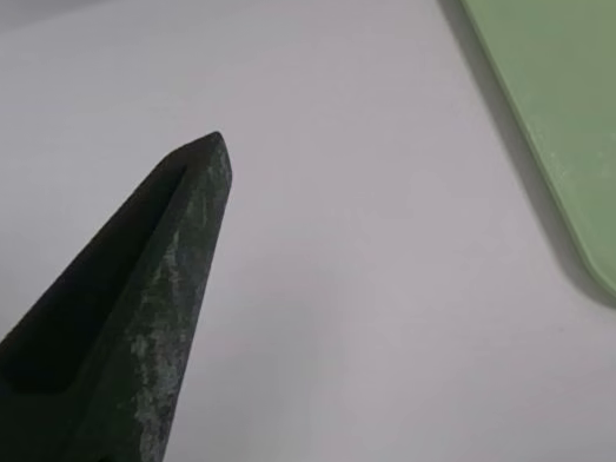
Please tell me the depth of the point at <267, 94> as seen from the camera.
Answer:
33.2 centimetres.
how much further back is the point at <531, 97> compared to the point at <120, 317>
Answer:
22.4 centimetres.
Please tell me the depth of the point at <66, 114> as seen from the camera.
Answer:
34.1 centimetres.
